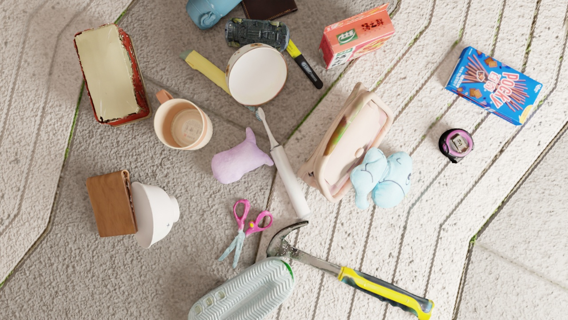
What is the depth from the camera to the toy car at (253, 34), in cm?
74.9
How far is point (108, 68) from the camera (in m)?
0.690
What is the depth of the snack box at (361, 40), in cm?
70.7
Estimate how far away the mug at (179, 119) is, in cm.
71.5
